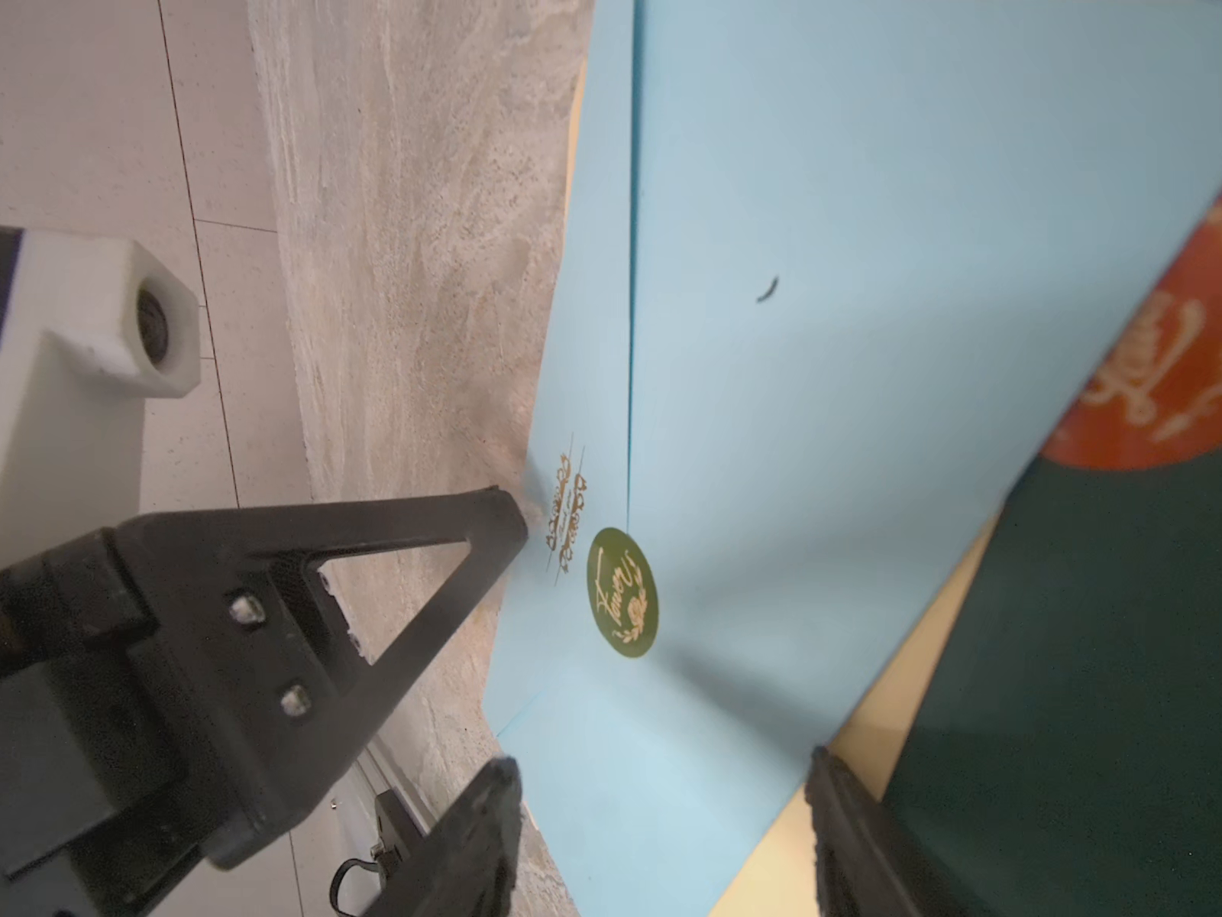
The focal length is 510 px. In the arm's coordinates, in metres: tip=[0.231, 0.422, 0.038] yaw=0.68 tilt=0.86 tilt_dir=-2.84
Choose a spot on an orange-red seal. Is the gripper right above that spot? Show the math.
Orange-red seal: at (1194, 333)
Where the gripper would land: (744, 723)
Offset right in the image ≈ 0.058 m
Offset up in the image ≈ 0.073 m
Image right, in the arm's axes = (cos(yaw), sin(yaw)) = (cos(0.68), sin(0.68)) = (0.778, 0.629)
Image up, in the arm's axes = (-sin(yaw), cos(yaw)) = (-0.629, 0.778)
Move = offset right * image right + offset up * image up = 0.058 * (0.778, 0.629) + 0.073 * (-0.629, 0.778) = (-0.001, 0.093) m
New position = tip + move = (0.231, 0.422) + (-0.001, 0.093) = (0.230, 0.515) m
Distance to move = sqrt((-0.001)^2 + 0.093^2) = 0.093 m
Lined up (within 0.02 m)? 0.093 >= 0.02, so no
